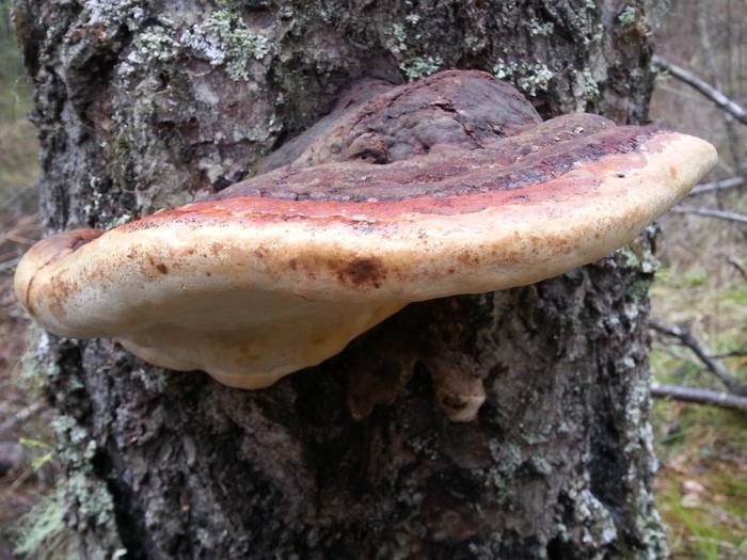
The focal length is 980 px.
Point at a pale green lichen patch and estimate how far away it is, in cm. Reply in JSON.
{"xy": [226, 43], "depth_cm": 44.9}
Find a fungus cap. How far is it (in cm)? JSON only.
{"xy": [356, 238], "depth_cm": 29.5}
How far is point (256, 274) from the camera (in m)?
0.30
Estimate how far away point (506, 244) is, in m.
0.29
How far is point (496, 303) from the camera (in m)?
0.46
